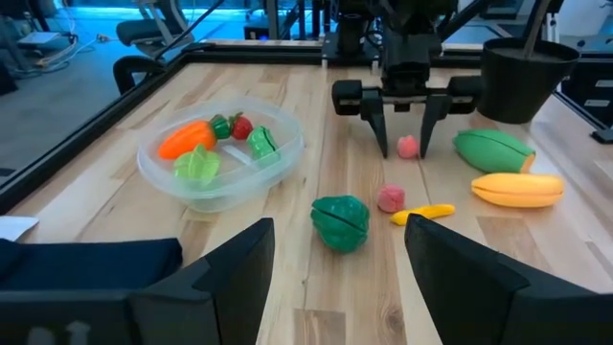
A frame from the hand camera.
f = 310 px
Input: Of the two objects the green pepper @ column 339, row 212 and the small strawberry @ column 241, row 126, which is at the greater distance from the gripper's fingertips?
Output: The small strawberry
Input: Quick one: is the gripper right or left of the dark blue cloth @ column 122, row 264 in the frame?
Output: Right
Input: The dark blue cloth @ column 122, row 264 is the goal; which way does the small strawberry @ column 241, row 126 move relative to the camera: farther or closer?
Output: Closer
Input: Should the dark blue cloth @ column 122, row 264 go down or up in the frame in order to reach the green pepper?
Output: Up
